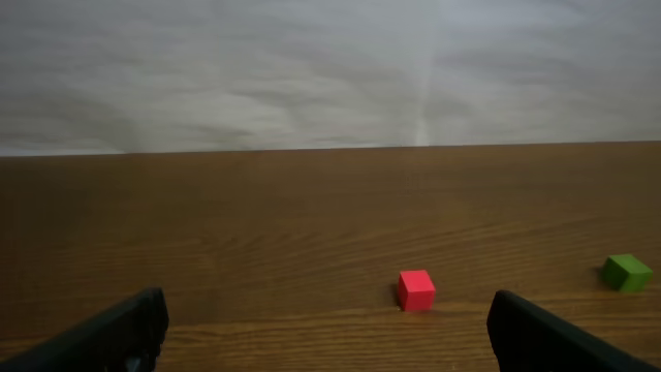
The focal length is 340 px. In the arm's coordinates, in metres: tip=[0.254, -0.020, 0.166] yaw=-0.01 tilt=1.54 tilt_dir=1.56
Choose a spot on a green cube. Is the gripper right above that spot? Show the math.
Green cube: pixel (625, 272)
Where the gripper would land: below the image
Gap right in the image: about 0.297 m
Gap up in the image: about 0.206 m
Image right, in the arm's axes = (cos(yaw), sin(yaw)) = (cos(-0.01), sin(-0.01)) = (1.000, -0.010)
Image up, in the arm's axes = (-sin(yaw), cos(yaw)) = (0.010, 1.000)
Move = gap right * image right + gap up * image up = 0.297 * (1.000, -0.010) + 0.206 * (0.010, 1.000) = (0.299, 0.203) m
New position = tip + move = (0.254, -0.020) + (0.299, 0.203) = (0.553, 0.183) m
Length of the move = sqrt(0.299^2 + 0.203^2) = 0.361 m
Lined up (within 0.02 m)? 0.361 >= 0.02, so no
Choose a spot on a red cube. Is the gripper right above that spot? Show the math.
Red cube: pixel (416, 290)
Where the gripper would land: below the image
Gap right in the image: about 0.078 m
Gap up in the image: about 0.160 m
Image right, in the arm's axes = (cos(yaw), sin(yaw)) = (cos(-0.01), sin(-0.01)) = (1.000, -0.010)
Image up, in the arm's axes = (-sin(yaw), cos(yaw)) = (0.010, 1.000)
Move = gap right * image right + gap up * image up = 0.078 * (1.000, -0.010) + 0.160 * (0.010, 1.000) = (0.080, 0.159) m
New position = tip + move = (0.254, -0.020) + (0.080, 0.159) = (0.334, 0.139) m
Length of the move = sqrt(0.080^2 + 0.159^2) = 0.178 m
Lined up (within 0.02 m)? 0.178 >= 0.02, so no
